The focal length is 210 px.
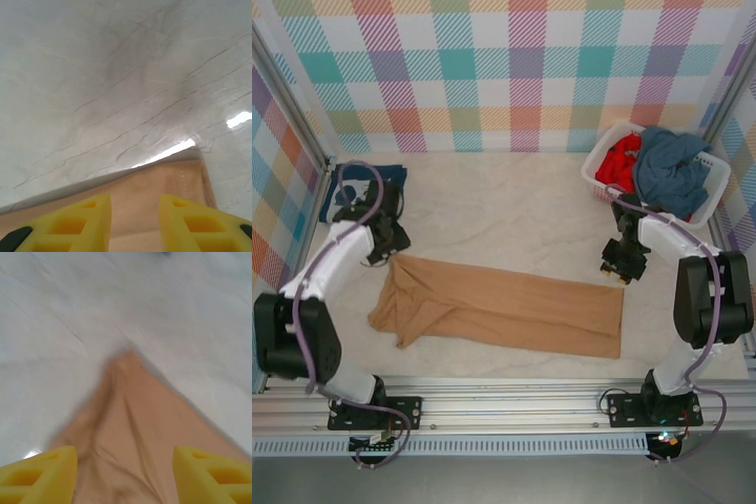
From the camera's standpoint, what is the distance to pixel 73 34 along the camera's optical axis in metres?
0.102

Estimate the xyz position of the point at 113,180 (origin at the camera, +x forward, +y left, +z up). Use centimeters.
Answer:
(14.0, 0.9, -3.7)

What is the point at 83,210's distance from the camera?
74 millimetres

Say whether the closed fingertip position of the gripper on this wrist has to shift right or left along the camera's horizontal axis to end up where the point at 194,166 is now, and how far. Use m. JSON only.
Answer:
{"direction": "right", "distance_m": 0.038}

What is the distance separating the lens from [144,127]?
12.0cm

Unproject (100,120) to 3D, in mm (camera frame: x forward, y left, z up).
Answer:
(121, 15, 4)

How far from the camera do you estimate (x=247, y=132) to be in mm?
115

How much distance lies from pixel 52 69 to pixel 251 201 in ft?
0.493

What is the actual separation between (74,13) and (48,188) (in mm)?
115

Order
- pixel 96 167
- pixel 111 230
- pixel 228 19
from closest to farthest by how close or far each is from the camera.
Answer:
pixel 228 19 < pixel 96 167 < pixel 111 230

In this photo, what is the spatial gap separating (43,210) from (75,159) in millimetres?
55

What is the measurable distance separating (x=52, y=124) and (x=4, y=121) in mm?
30

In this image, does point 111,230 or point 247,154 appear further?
point 111,230

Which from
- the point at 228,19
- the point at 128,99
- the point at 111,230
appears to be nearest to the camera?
the point at 228,19

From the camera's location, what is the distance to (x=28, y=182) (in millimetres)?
148

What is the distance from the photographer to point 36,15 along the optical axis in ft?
0.328

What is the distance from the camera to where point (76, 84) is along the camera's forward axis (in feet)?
0.371

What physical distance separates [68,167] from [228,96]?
0.351ft

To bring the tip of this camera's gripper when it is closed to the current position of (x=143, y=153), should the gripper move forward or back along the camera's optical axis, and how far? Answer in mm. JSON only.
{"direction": "forward", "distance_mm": 35}

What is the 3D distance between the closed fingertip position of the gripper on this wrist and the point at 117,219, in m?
0.071

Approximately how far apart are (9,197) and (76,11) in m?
0.139

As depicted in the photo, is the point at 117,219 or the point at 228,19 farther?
the point at 117,219

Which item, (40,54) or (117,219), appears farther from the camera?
(117,219)

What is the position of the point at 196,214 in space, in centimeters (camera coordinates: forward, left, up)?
(6.9, -2.4, -3.0)

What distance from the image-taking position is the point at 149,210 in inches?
5.71

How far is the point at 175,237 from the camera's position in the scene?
60mm

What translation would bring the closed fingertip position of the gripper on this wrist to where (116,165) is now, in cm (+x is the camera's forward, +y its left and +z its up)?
(4.1, 1.0, 1.0)
